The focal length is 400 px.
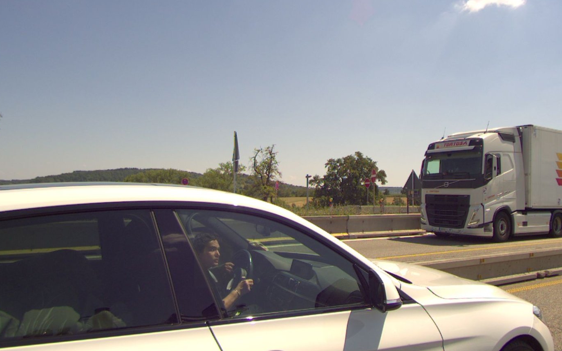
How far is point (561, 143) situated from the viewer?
1637 cm

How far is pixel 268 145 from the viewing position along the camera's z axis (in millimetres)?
57512

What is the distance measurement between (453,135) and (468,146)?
1.34 m

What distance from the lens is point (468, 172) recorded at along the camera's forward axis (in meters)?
14.2

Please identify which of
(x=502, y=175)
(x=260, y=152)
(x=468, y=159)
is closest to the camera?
(x=502, y=175)

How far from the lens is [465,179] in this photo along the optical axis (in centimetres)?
1426

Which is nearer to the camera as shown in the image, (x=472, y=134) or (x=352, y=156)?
(x=472, y=134)

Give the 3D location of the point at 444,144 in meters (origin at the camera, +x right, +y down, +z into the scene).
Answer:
(6.05, -1.11, 15.24)

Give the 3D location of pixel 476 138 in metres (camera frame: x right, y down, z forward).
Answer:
(6.74, -1.21, 14.26)

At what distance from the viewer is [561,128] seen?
16392mm

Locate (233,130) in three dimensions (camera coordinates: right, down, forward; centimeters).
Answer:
(-179, -160, 1506)

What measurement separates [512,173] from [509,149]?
84 cm

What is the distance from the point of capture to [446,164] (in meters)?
16.4

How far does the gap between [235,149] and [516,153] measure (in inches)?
399

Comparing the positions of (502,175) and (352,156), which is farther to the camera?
(352,156)

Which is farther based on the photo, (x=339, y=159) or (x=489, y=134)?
(x=339, y=159)

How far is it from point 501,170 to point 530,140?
2763 millimetres

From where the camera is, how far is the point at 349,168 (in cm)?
7253

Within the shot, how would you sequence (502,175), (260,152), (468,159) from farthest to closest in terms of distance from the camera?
(260,152), (468,159), (502,175)

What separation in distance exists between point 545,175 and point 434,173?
425 centimetres

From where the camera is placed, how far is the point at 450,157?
1634 cm

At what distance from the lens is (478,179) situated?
1388 cm

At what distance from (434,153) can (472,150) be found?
51.1 inches
